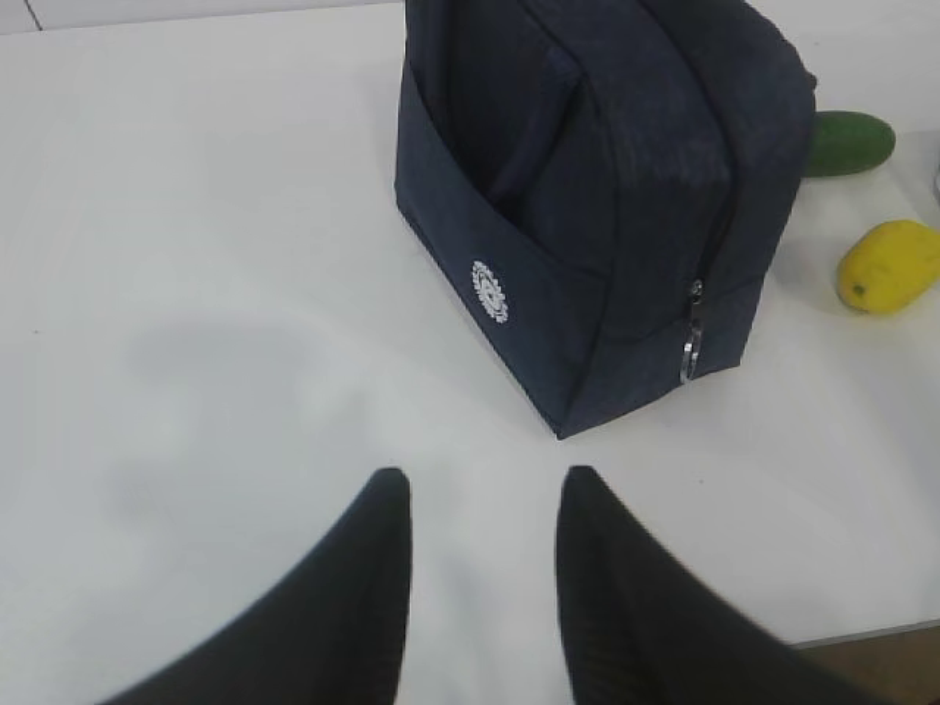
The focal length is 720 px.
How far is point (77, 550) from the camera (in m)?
0.35
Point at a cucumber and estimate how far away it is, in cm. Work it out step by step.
Position in the image: (854, 143)
Endpoints: (850, 112), (850, 174)
Size in the image = 174 - 112 = 62 px
Real size ~ 4.4 cm
Depth = focal length * real size / size in the image = 720 * 4.4 / 62 = 51.1 cm
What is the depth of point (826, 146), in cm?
51.9
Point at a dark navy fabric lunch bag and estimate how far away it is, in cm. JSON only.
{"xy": [602, 153], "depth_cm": 27.2}
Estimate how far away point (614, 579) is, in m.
0.08
